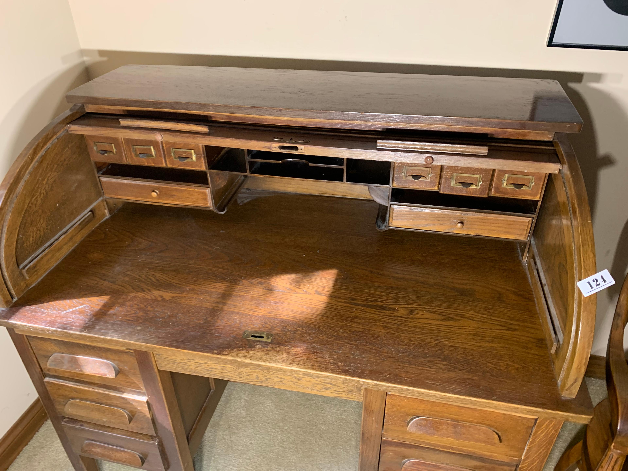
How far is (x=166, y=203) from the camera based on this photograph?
1.44 meters

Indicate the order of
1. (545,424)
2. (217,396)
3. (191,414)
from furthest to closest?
(217,396)
(191,414)
(545,424)

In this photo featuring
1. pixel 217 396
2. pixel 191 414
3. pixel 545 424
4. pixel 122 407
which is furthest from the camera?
pixel 217 396

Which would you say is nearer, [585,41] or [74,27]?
[585,41]

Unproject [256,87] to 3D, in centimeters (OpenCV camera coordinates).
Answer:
(-16, -42, 133)

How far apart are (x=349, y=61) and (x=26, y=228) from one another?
1.08m

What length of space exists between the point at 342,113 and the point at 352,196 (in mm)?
511

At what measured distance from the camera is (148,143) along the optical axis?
4.34ft

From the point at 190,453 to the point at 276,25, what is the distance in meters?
1.43

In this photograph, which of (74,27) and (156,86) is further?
(74,27)

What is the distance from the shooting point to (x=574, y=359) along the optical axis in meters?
0.94

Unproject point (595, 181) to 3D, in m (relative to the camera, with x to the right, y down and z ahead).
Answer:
(0.95, -0.18, 1.57)

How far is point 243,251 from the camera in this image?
141 centimetres

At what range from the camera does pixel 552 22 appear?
136 cm

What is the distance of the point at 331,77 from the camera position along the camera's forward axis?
4.62 feet

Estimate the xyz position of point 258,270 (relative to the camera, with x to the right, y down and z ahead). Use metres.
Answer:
(-0.16, 0.10, 1.33)

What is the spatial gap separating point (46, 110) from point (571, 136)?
5.74 ft

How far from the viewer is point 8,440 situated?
1.70 metres

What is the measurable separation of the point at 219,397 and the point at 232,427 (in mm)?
125

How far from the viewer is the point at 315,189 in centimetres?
166

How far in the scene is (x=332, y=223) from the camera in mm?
1527

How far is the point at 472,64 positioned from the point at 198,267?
1.05m

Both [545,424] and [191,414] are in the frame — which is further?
[191,414]
